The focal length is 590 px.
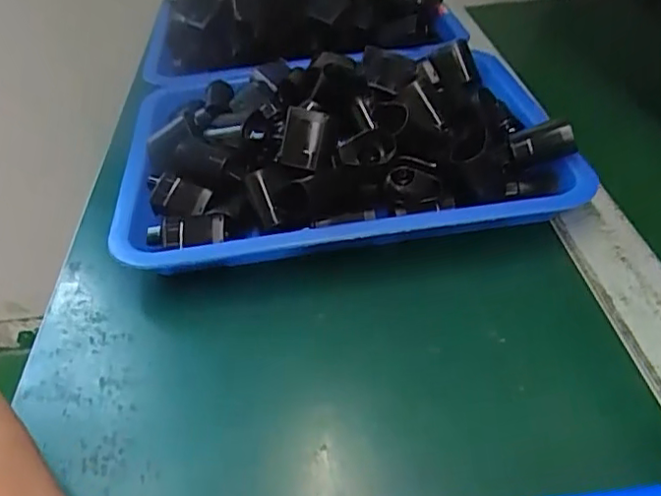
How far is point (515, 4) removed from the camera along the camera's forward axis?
0.843 m

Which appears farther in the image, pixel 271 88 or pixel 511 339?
pixel 271 88

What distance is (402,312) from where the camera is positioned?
36.7 centimetres

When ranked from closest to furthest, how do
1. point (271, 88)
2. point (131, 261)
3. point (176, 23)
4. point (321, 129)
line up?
point (131, 261), point (321, 129), point (271, 88), point (176, 23)

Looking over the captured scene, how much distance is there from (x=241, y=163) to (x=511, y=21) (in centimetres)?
61.4

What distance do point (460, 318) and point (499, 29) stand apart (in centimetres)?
65.8

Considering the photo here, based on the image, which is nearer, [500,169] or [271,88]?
[500,169]

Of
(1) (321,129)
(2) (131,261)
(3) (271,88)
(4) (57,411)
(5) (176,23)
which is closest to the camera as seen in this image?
(4) (57,411)

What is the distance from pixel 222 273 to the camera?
1.317ft

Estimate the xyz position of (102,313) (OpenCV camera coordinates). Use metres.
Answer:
(-0.149, 0.043, 0.389)

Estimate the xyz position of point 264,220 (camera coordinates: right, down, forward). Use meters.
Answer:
(-0.046, -0.019, 0.411)

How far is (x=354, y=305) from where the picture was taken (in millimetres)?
373

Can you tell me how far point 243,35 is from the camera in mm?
594

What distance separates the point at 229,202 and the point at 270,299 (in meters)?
0.088

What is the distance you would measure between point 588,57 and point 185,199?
0.841m

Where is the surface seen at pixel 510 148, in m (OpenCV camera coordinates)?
(0.130, -0.072, 0.430)

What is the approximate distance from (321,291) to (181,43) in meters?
0.456

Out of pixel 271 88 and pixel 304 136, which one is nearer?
pixel 304 136

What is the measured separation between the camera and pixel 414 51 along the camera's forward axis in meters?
0.550

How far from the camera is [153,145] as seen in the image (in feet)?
1.544

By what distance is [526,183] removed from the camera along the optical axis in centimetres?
42.6

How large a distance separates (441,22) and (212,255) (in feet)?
1.529

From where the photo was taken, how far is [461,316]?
0.364 meters
